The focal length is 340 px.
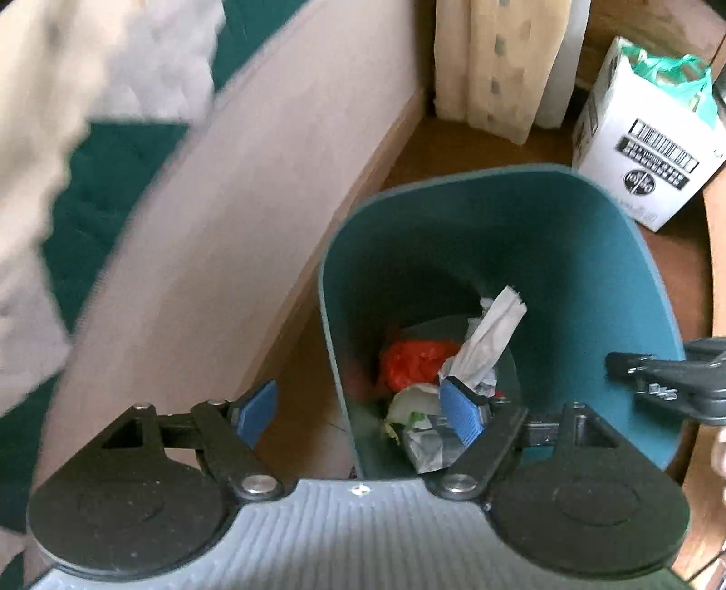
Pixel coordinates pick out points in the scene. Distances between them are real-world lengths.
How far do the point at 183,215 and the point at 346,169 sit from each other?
27.4cm

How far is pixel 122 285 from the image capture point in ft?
0.762

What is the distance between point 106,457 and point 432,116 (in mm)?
720

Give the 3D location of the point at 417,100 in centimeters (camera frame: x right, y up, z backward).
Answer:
(10.0, 38.0, -54.5)

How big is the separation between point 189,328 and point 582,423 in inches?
14.46

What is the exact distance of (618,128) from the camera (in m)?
0.352

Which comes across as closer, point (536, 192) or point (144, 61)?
point (144, 61)

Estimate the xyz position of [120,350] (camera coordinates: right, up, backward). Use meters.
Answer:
(-0.228, -0.043, -0.258)

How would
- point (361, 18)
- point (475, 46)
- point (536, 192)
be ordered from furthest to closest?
point (475, 46) > point (361, 18) > point (536, 192)

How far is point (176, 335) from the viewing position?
12.82 inches

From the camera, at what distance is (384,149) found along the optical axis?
53.3 cm

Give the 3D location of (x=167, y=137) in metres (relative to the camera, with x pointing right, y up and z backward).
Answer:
(-0.139, 0.118, -0.190)

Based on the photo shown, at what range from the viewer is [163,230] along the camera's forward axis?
9.76 inches

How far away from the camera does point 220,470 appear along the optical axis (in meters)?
0.063

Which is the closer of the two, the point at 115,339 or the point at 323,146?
the point at 115,339

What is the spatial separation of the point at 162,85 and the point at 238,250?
0.220 m

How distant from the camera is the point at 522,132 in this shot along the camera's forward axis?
0.526m

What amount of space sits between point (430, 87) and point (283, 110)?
1.343 ft

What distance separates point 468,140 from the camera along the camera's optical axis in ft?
1.898

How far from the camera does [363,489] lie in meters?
0.058

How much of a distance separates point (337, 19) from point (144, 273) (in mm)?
322

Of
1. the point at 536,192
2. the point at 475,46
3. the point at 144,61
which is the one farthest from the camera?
the point at 475,46
